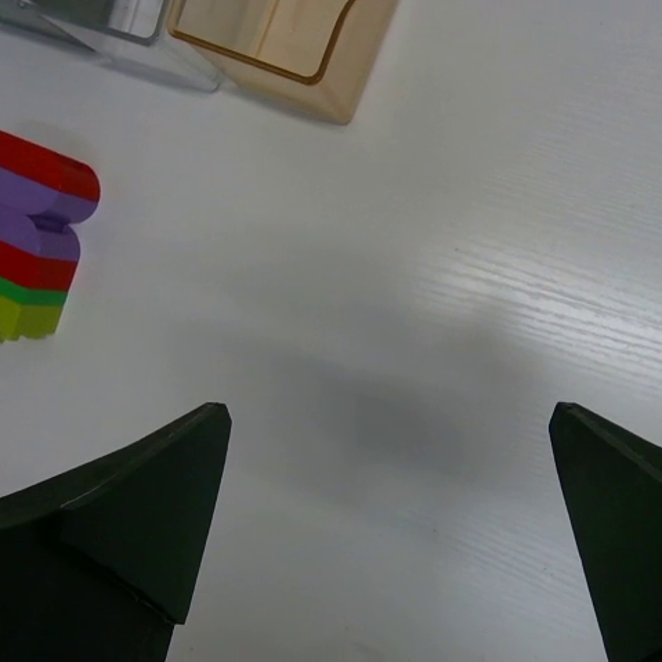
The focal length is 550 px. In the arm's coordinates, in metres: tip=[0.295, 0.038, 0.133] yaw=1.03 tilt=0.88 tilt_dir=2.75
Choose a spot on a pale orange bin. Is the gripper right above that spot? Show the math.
Pale orange bin: at (307, 53)
Going straight down, the gripper lands at: (438, 378)
Error right in the image ≈ -0.070 m
Error up in the image ≈ 0.180 m
Image right, in the arm's axes = (cos(yaw), sin(yaw)) = (cos(1.03), sin(1.03)) = (0.515, 0.857)
Image up, in the arm's axes = (-sin(yaw), cos(yaw)) = (-0.857, 0.515)
Move = error right * image right + error up * image up = -0.070 * (0.515, 0.857) + 0.180 * (-0.857, 0.515) = (-0.190, 0.033) m
Goal = tip + move = (0.295, 0.038) + (-0.190, 0.033) = (0.105, 0.071) m
Length of the move = sqrt((-0.190)^2 + 0.033^2) = 0.193 m
Lined up (within 0.02 m)? 0.193 >= 0.02, so no
